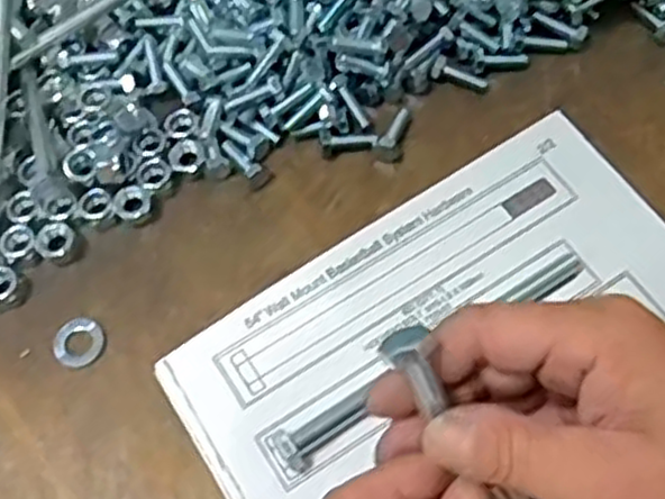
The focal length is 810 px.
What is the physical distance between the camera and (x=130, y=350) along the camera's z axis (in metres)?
0.380

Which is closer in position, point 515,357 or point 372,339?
point 515,357

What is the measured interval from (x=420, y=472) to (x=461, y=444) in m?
0.023

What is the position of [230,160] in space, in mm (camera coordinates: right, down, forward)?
(-52, -46, 415)

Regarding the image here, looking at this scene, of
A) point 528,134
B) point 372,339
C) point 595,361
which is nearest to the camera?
point 595,361

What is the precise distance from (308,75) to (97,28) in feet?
0.404

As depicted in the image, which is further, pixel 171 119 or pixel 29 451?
pixel 171 119

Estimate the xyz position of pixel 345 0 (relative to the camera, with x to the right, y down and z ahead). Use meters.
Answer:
(0.007, -0.127, 0.413)

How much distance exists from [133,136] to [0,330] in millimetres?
115

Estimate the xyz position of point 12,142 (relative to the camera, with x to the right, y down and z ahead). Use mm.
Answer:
(-165, -55, 420)

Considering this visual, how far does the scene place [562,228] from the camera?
0.374m

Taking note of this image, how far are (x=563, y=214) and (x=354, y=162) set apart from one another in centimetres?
10.8

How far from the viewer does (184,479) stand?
355mm

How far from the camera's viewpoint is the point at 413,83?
42.9 centimetres

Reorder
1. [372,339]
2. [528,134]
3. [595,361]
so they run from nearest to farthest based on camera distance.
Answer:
[595,361]
[372,339]
[528,134]

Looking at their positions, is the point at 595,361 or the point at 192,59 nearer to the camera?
the point at 595,361

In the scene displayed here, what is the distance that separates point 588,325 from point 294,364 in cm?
15.7

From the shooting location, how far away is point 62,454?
0.360m

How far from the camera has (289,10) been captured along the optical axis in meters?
0.420

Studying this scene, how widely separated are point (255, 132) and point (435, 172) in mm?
95

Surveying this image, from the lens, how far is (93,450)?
36.1cm

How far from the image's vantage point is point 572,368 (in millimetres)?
230

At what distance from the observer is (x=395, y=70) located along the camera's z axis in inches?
16.89
